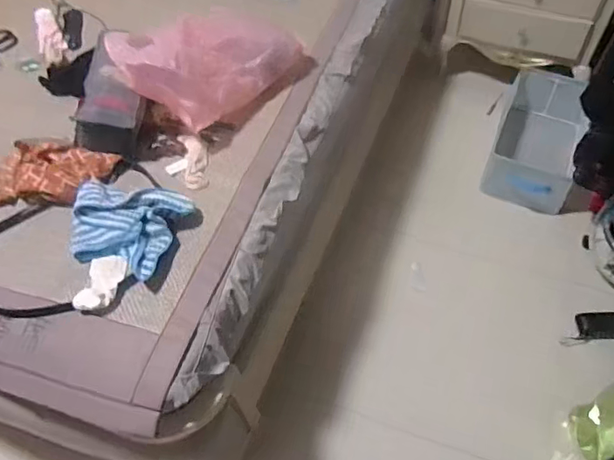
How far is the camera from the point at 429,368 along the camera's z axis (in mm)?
1475

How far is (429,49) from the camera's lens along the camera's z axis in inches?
76.17

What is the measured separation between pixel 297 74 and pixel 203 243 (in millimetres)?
537

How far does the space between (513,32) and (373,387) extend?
49.77 inches

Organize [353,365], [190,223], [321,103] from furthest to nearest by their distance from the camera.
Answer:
1. [353,365]
2. [321,103]
3. [190,223]

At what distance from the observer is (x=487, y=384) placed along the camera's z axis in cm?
140.9

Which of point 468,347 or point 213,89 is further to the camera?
point 468,347

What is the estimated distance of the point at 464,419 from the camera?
137.4cm

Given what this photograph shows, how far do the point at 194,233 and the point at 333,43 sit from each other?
0.641 metres

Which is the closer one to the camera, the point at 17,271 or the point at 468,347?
the point at 17,271

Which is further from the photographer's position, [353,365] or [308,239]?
[353,365]

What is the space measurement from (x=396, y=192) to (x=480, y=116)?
427mm

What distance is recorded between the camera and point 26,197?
1.064 meters

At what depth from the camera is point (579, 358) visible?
1384 millimetres

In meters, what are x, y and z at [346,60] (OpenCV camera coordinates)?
(0.102, -0.419, 1.290)

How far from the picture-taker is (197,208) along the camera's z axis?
3.344 feet

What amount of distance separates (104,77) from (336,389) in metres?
0.974

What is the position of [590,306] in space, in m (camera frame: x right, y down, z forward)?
(0.820, 0.223, 1.412)

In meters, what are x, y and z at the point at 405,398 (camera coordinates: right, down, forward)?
(0.285, 0.483, 1.440)

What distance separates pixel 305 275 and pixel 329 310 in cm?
30.6

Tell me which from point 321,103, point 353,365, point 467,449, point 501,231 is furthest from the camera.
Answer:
point 501,231

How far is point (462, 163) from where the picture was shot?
178.4cm

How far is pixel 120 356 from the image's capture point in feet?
2.974
